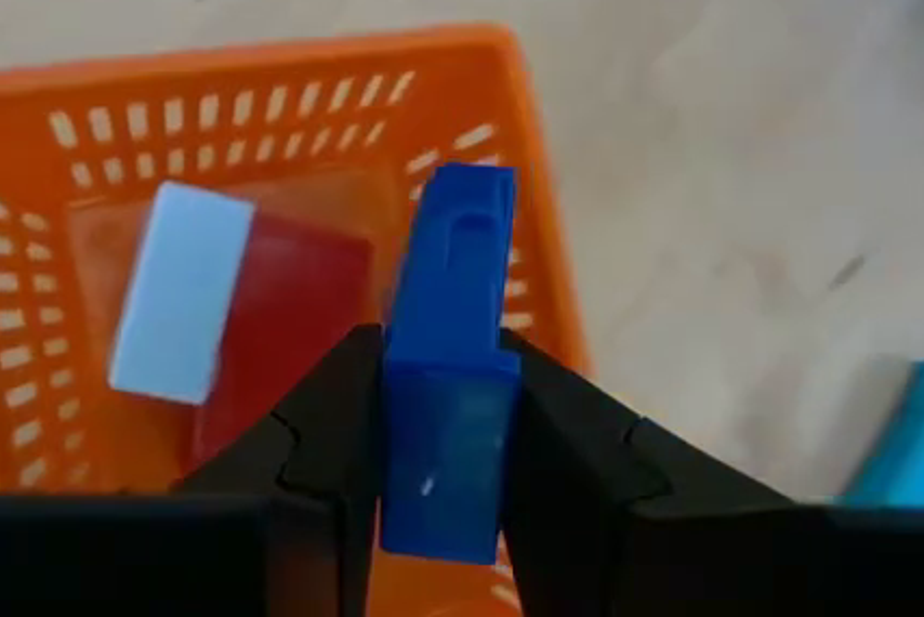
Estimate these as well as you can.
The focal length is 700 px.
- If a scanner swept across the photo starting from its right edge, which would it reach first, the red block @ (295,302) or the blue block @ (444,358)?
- The blue block.
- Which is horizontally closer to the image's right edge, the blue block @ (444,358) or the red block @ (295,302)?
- The blue block.
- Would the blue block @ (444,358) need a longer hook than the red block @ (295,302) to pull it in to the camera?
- No.
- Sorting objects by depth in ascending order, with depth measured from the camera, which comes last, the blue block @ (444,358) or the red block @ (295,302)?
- The red block.
